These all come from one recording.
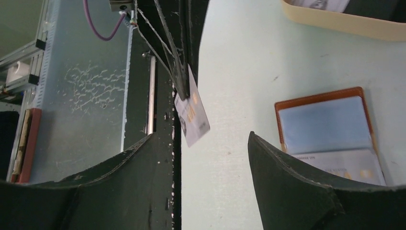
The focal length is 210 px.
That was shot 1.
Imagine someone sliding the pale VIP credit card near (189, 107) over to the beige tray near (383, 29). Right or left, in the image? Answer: Right.
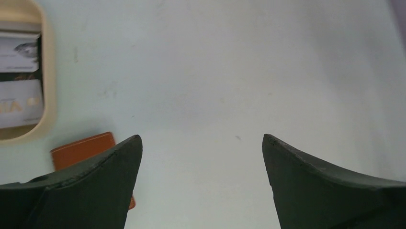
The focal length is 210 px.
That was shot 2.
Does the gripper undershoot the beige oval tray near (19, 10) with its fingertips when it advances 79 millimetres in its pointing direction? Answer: Yes.
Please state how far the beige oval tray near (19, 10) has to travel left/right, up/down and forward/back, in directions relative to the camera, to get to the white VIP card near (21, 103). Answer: Right by 18 millimetres, then down by 121 millimetres, then back by 18 millimetres.
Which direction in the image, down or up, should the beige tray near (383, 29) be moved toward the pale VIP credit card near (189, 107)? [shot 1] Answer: Down.
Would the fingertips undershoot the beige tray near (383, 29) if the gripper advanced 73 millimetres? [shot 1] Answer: Yes.
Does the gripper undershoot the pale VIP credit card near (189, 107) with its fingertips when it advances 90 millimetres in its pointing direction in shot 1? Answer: No.
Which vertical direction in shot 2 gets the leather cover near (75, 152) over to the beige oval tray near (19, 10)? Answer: Up.
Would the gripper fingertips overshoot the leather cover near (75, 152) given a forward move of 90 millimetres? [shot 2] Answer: Yes.
